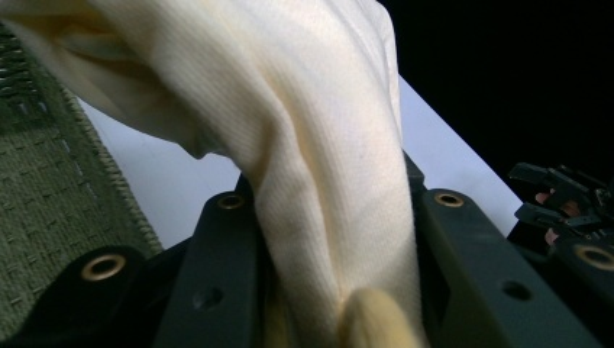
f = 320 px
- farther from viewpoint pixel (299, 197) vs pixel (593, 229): Pixel (593, 229)
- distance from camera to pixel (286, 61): 6.6 cm
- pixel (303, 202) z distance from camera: 6.6 cm
